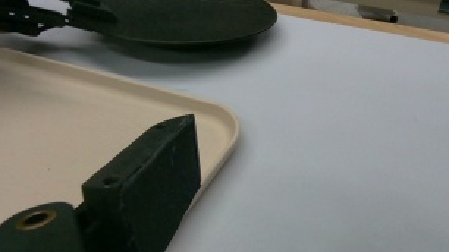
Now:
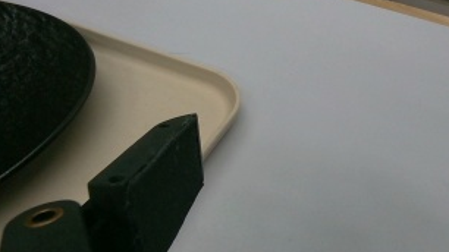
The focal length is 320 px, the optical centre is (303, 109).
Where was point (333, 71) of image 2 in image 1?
[330, 95]
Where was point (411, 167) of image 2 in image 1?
[409, 184]
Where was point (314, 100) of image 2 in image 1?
[312, 124]
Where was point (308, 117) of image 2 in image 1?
[306, 142]
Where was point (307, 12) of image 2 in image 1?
[305, 41]
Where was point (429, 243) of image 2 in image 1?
out of view
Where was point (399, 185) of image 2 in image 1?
[397, 202]
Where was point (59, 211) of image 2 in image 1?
on the gripper
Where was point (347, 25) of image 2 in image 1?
[343, 50]
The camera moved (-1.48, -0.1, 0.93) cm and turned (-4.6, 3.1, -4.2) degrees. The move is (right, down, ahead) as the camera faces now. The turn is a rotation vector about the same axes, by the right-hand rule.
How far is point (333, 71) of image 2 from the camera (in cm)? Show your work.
Same point in image 1: (330, 95)
Lens distortion: small
With the camera's turn undone = (330, 95) rotated by (4.6, -3.1, 4.2) degrees = (315, 71)
Disparity in x = 315 - 333 = -18 px
Pixels from centre = 315 - 303 = 12 px
Depth = (focal length × move right - pixels from centre × move ahead) / disparity = (320 × (-1.48) - 12 × 0.93) / (-18) = (-473.6 - 11.16) / (-18) = -484.76 / (-18) = 26.9 cm
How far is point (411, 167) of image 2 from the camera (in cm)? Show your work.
Same point in image 1: (409, 184)
Lens distortion: small
With the camera's turn undone = (409, 184) rotated by (4.6, -3.1, 4.2) degrees = (384, 163)
Disparity in x = 384 - 411 = -27 px
Pixels from centre = 384 - 303 = 81 px
Depth = (focal length × move right - pixels from centre × move ahead) / disparity = (320 × (-1.48) - 81 × 0.93) / (-27) = (-473.6 - 75.33) / (-27) = -548.93 / (-27) = 20.3 cm
